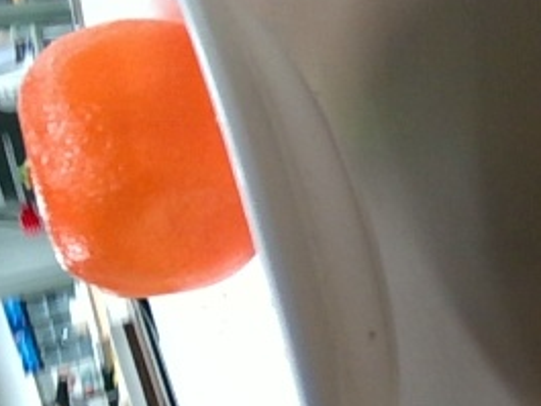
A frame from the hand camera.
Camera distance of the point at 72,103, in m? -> That's 0.183 m.
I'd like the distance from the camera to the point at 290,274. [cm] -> It's 11.4 cm away.
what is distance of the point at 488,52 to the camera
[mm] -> The camera is 182 mm from the point at 488,52.
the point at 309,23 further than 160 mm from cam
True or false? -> true
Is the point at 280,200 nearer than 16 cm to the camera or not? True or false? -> true
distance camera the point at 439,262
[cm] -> About 22.9 cm.
